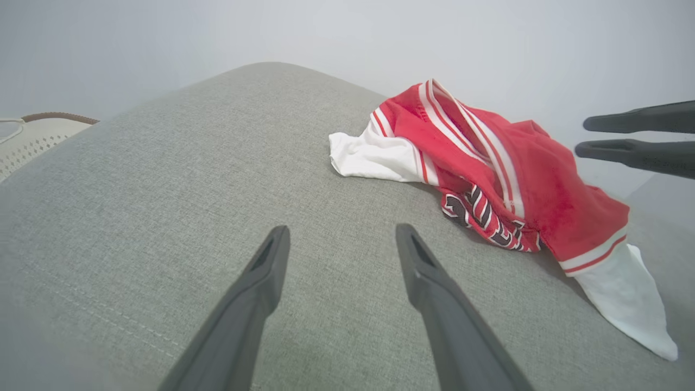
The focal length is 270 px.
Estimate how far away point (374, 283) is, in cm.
21.6
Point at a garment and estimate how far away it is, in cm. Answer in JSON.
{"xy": [440, 143], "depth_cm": 27.0}
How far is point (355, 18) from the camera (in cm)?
58.5
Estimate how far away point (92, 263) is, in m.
0.196
